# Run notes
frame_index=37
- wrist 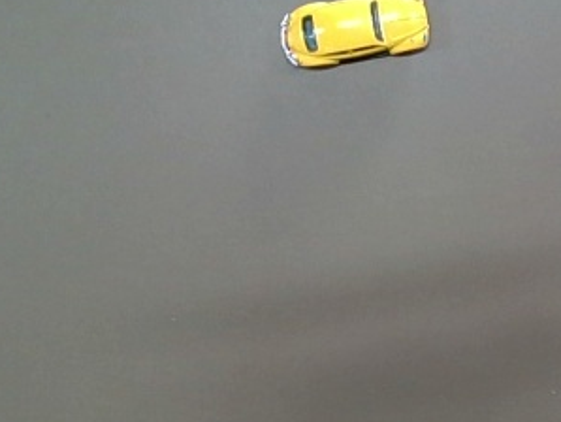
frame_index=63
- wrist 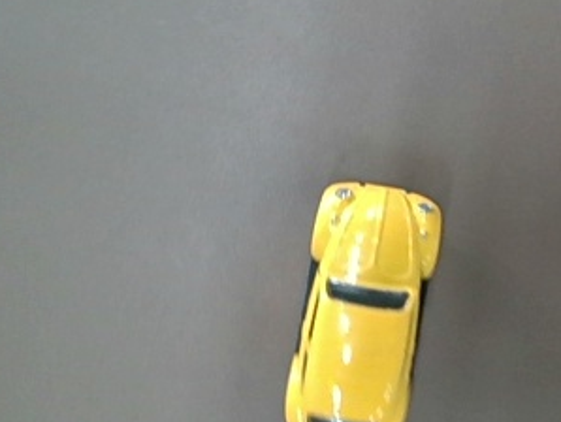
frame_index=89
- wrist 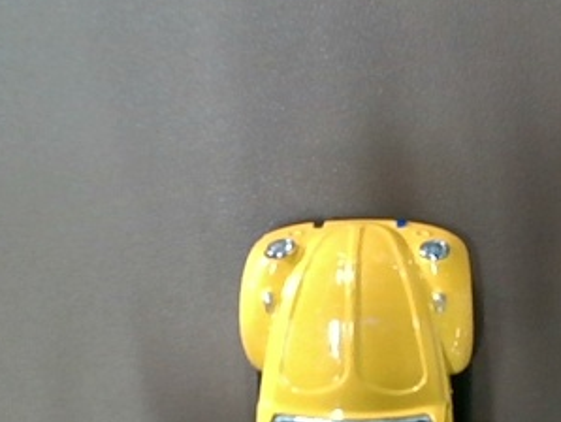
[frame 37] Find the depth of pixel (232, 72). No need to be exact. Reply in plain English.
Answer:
Depth: 573mm.
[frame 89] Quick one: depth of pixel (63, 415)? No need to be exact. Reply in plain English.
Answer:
I'd say 177mm.
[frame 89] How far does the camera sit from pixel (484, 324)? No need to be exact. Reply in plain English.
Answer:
Its depth is about 156mm.
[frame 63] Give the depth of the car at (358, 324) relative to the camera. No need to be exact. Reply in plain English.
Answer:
The camera is 259mm from the car at (358, 324).
